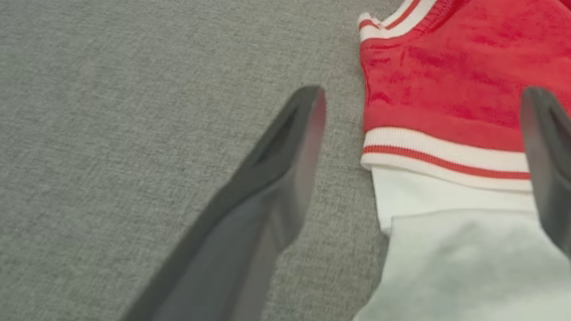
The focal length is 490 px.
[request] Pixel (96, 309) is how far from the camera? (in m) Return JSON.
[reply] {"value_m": 0.170}
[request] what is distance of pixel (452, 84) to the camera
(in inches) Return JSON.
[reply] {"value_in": 8.0}
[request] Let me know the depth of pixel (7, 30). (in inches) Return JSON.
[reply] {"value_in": 10.1}
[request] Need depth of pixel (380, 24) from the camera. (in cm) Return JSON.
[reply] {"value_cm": 23.5}
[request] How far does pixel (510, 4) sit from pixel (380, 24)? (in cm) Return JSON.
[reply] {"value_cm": 6.6}
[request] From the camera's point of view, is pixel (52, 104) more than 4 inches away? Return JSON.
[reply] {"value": true}
